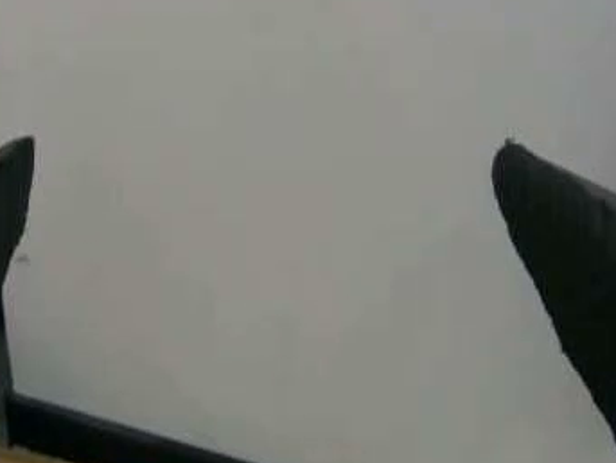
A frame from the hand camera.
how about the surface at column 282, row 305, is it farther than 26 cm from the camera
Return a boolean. true
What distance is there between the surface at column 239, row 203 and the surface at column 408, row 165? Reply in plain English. The surface at column 239, row 203 and the surface at column 408, row 165 sit about 14.5 cm from each other.
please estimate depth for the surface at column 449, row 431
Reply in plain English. Looking through the camera, the surface at column 449, row 431 is about 56.0 cm away.
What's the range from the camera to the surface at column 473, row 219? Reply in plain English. The z-distance from the camera to the surface at column 473, row 219 is 49.3 cm.
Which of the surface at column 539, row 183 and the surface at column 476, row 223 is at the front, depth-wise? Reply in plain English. In the depth comparison of the surface at column 539, row 183 and the surface at column 476, row 223, the closer one is the surface at column 539, row 183.
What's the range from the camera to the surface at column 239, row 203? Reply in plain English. Along the camera's viewing axis, the surface at column 239, row 203 is 51.8 cm out.
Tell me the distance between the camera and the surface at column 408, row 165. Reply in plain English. The estimated depth of the surface at column 408, row 165 from the camera is 48.6 cm.
